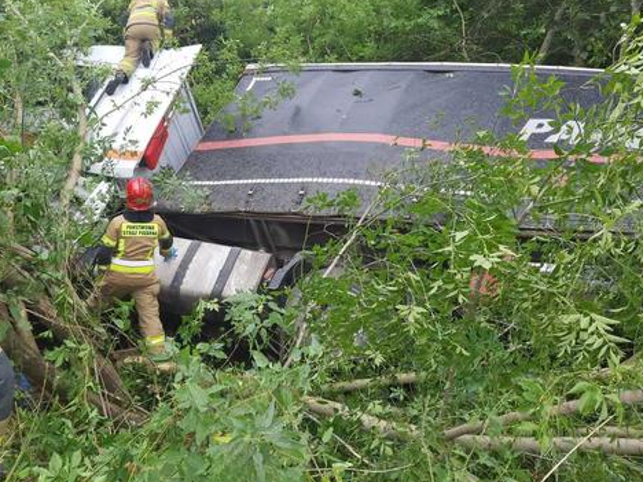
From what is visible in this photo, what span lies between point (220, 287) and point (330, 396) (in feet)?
4.37

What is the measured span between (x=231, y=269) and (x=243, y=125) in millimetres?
1586

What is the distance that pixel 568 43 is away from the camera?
6.93 meters

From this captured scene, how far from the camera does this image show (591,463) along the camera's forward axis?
1834 millimetres

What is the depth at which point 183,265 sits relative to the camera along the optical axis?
382 cm

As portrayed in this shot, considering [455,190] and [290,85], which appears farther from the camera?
[290,85]

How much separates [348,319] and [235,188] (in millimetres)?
2294

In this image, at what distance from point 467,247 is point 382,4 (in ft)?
20.0

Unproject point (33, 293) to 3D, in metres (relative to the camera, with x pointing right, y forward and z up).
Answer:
(-1.30, 2.49, -0.24)

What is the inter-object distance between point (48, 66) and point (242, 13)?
4.55m

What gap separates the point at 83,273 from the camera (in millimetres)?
2952

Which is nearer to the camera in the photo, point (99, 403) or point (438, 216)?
point (99, 403)

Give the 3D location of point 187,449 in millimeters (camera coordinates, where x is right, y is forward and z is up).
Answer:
(-369, 1570, -570)

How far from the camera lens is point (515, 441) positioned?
182cm

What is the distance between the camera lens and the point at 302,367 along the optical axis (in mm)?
1743

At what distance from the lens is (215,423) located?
1387 millimetres

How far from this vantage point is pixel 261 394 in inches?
61.7

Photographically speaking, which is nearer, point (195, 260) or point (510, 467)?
point (510, 467)

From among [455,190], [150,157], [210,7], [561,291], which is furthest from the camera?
[210,7]

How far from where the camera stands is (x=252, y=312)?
238 cm

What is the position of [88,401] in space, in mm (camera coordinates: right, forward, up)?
(-1001, 2417, -688)

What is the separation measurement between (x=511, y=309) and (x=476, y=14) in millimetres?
6106

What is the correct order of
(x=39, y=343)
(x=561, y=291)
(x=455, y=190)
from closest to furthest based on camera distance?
(x=561, y=291)
(x=455, y=190)
(x=39, y=343)
